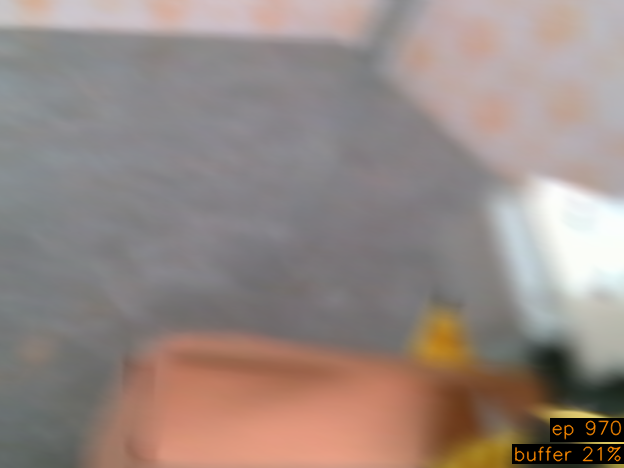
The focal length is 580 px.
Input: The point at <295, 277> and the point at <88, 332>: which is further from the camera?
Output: the point at <295, 277>
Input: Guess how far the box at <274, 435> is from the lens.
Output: 20.6 cm
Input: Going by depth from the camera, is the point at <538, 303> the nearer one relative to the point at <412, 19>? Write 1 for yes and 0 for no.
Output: 1
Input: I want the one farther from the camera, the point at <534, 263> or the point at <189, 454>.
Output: the point at <189, 454>
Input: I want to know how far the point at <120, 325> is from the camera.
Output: 33.1 cm
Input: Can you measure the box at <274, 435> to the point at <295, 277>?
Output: 22.4 cm
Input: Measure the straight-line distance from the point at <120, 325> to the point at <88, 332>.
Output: 2.0 cm
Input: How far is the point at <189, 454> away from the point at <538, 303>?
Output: 12.1 cm
